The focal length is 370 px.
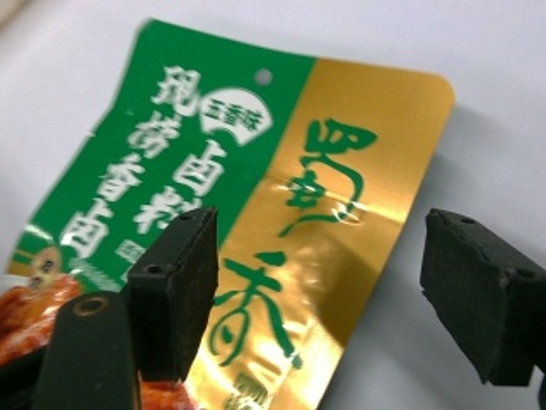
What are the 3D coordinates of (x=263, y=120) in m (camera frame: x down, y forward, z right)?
(-0.036, 0.159, -0.004)

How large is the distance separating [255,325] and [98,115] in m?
0.15

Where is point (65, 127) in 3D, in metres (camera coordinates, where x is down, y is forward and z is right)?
(-0.044, 0.210, -0.116)

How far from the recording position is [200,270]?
8.4cm

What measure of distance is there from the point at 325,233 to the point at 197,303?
2.67 inches

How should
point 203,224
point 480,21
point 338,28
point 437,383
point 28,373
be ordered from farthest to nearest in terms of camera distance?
point 338,28, point 480,21, point 437,383, point 203,224, point 28,373

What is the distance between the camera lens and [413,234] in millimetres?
136

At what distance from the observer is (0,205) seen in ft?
0.67

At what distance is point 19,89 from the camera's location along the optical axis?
0.24 m

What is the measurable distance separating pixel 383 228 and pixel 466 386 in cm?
5.7

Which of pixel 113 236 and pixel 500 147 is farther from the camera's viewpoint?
pixel 113 236

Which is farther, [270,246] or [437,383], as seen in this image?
[270,246]

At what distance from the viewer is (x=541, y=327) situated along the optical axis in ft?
0.21

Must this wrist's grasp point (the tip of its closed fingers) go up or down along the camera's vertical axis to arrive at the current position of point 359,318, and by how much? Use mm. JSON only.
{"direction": "down", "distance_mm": 32}

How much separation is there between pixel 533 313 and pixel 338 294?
2.75 inches

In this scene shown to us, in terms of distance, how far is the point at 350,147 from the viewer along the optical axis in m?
0.14

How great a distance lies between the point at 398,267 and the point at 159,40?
0.16 metres

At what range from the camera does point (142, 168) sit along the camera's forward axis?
0.17 metres

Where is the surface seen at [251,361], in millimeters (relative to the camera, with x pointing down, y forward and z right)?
(55, 130, -7)

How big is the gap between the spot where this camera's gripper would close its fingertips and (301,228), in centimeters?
2.9

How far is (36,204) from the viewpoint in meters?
0.20

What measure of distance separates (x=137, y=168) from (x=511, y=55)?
0.555 feet

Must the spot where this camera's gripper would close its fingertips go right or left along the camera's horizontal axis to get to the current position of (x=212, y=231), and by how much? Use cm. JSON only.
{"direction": "left", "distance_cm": 2.7}

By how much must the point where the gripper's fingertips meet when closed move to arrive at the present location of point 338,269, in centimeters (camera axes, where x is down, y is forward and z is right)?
(1.4, 2.0, 1.1)

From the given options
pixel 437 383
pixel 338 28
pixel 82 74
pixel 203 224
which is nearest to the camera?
pixel 203 224

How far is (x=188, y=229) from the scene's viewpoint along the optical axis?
0.279 feet

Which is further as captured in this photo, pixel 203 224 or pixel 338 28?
pixel 338 28
